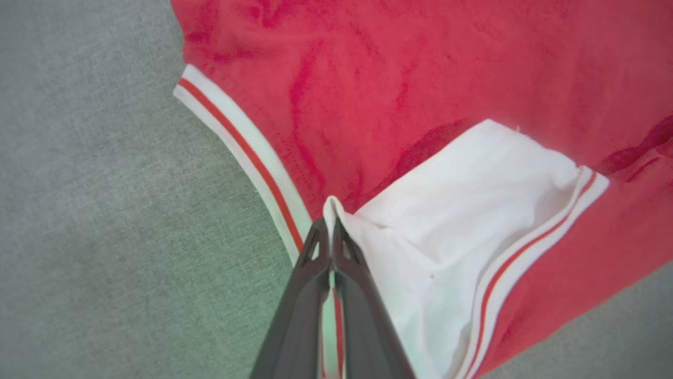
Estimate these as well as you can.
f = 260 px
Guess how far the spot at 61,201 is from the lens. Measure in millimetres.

131 mm

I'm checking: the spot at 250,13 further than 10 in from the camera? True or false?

false

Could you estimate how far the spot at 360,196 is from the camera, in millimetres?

134 mm

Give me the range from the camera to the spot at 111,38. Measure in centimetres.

14.1 cm

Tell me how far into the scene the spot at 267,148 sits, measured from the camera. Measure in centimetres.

12.9 cm

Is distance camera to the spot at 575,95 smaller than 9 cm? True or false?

false

